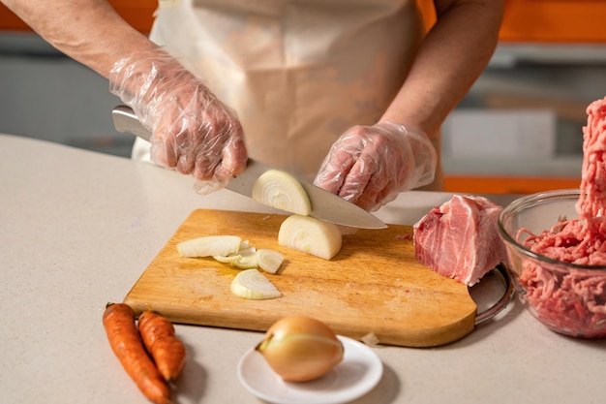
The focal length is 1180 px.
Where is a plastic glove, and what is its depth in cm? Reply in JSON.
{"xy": [181, 118], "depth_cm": 130.7}
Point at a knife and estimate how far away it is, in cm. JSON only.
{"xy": [257, 168], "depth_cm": 131.6}
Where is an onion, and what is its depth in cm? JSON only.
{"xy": [300, 349], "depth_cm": 105.3}
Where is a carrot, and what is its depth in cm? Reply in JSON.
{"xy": [162, 344], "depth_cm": 110.3}
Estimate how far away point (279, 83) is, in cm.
154.0
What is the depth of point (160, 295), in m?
1.20
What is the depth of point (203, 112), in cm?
130.6
